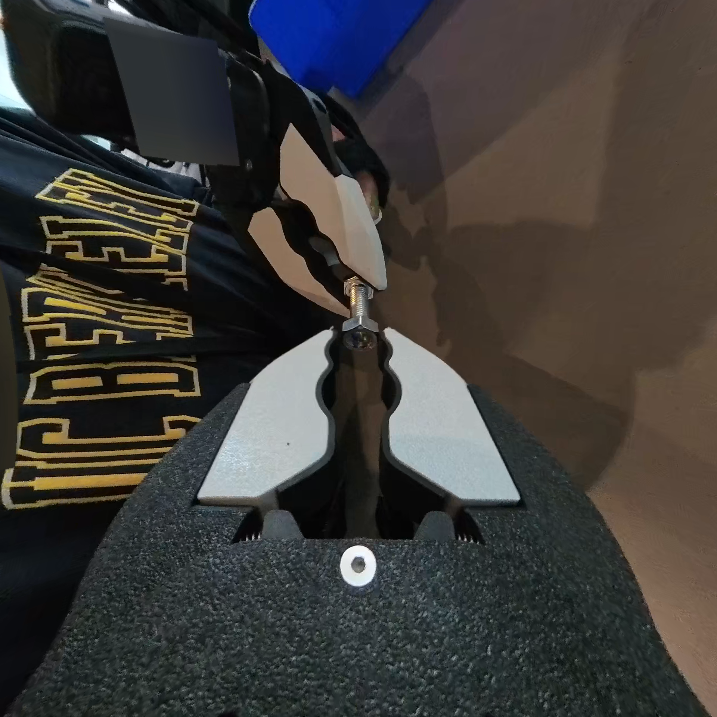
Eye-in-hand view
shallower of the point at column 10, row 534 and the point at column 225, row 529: point at column 225, row 529
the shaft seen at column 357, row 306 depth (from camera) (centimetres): 14.8
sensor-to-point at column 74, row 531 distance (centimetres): 14.4
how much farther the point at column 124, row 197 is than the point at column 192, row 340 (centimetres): 3.6
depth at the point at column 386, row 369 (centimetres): 10.0
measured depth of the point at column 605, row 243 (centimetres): 14.8
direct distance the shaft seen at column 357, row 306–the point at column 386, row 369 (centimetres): 5.7
